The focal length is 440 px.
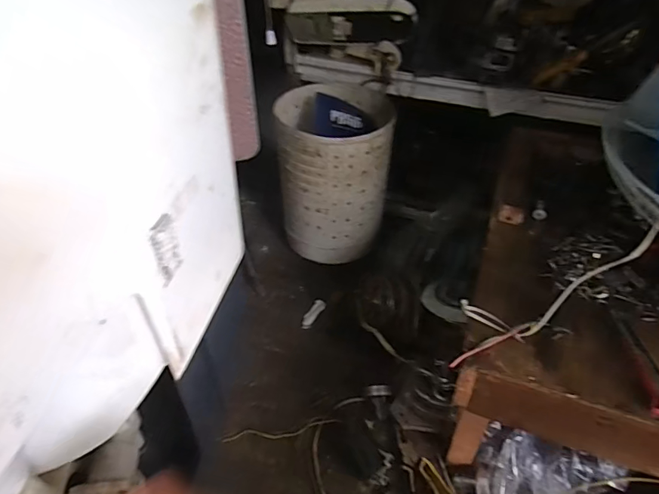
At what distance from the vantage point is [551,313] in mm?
547

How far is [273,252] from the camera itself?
3.780ft

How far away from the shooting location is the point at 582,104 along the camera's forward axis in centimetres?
84.8

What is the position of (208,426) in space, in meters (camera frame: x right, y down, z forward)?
(-0.170, 0.251, 0.621)

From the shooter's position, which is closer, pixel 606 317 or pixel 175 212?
pixel 175 212

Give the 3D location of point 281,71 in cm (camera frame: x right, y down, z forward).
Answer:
(-11.5, -42.0, 105.9)

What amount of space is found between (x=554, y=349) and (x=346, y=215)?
53.4 cm

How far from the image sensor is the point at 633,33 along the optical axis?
0.864 meters

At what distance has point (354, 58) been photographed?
1038mm

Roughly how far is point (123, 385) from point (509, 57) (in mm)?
877

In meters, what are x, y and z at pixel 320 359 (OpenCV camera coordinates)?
(-0.020, 0.240, 0.946)

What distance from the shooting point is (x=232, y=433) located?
79.6 cm

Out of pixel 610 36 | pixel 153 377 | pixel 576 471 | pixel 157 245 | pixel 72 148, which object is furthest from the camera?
pixel 610 36

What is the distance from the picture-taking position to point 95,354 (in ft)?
1.217

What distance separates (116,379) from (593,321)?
0.580m

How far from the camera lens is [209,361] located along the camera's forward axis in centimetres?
58.7

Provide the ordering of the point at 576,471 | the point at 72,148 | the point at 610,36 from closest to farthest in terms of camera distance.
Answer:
the point at 72,148 < the point at 576,471 < the point at 610,36

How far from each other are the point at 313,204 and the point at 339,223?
2.87 inches

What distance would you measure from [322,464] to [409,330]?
30.5 centimetres

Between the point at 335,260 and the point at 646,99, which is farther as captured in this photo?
the point at 335,260

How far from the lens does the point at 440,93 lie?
97.5 centimetres

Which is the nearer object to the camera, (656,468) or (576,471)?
(656,468)

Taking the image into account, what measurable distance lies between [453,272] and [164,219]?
0.647 meters
